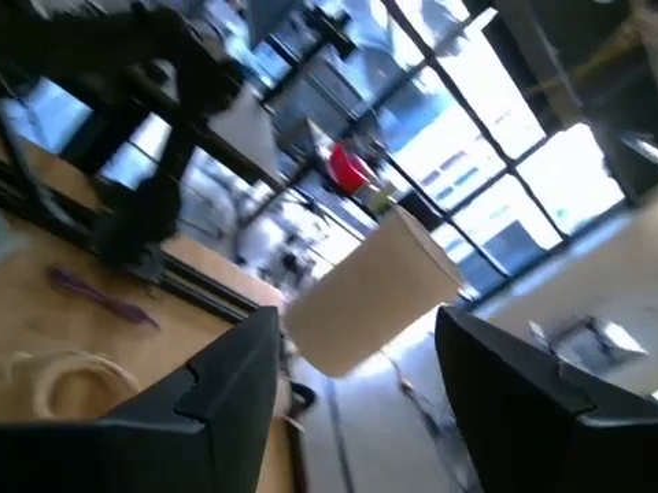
which farther the surface at (555,341) or the surface at (18,336) = the surface at (555,341)
camera-to-surface at (479,74) distance = 3.92 m
the surface at (481,204) z-depth = 4.74 m
